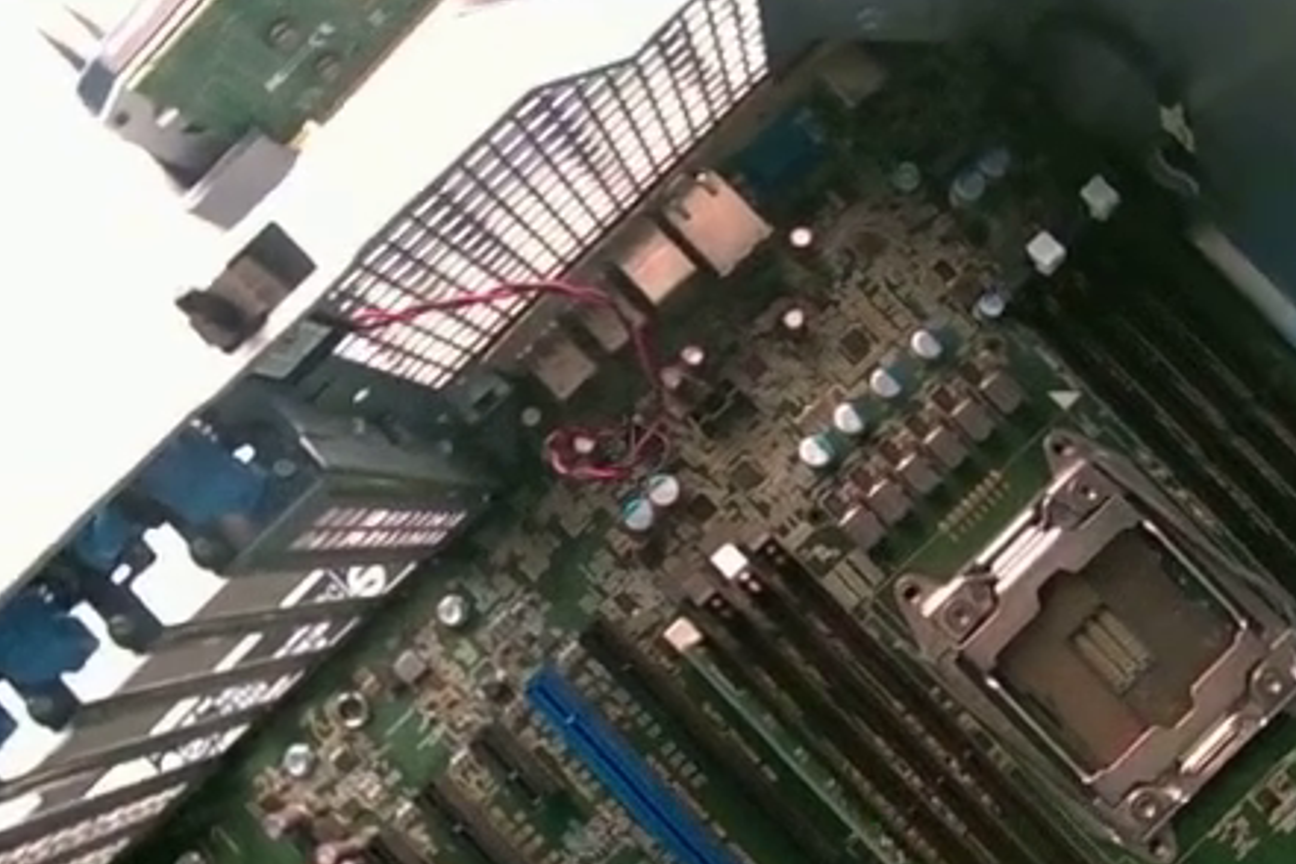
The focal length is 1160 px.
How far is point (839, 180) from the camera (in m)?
0.32
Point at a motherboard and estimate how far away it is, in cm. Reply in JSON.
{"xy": [1003, 592], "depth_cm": 30.6}
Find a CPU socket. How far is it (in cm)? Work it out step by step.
Position in the image: (1112, 642)
Opposite edges: (1008, 531), (1230, 757)
Apparent span = √((1230 - 1008)² + (757 - 531)²) = 317 px
Real span ≈ 8.4 cm
Distance = focal length × real span / apparent span = 1160 × 8.4 / 317 = 30.7 cm
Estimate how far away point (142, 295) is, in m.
0.33
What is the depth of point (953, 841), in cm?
30.7
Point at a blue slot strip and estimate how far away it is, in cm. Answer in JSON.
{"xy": [559, 706], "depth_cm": 30.8}
